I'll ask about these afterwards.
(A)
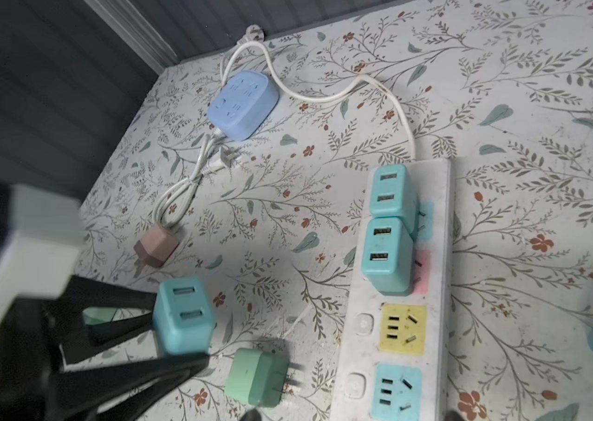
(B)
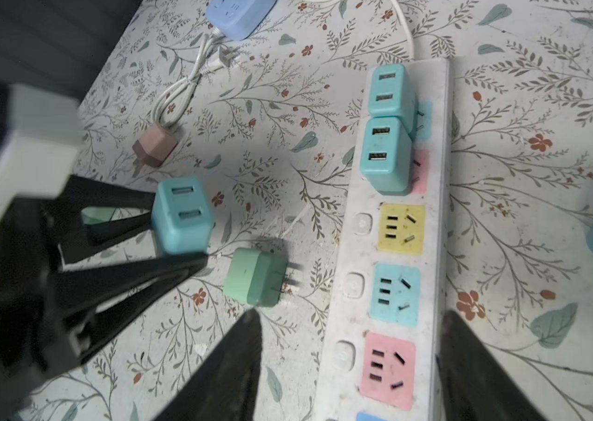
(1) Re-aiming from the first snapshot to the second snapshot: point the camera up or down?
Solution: Down
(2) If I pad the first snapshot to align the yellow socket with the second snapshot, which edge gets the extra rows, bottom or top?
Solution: Bottom
